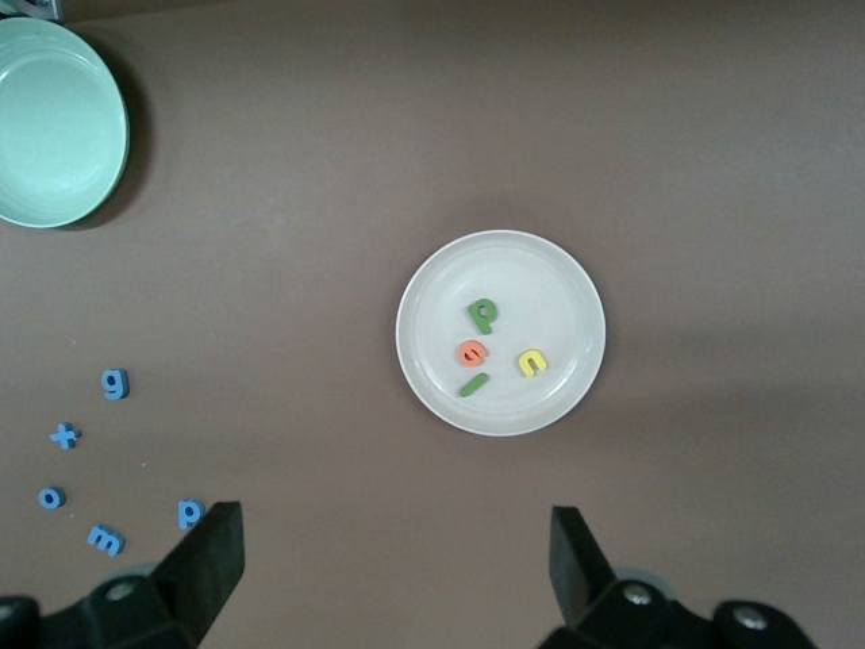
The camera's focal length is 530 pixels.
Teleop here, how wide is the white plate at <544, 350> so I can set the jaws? 19.7 centimeters wide.
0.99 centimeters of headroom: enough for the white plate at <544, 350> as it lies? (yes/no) no
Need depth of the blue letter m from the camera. It's 59.2 centimeters away.
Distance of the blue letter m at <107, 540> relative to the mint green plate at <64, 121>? They're about 46.0 centimeters apart.
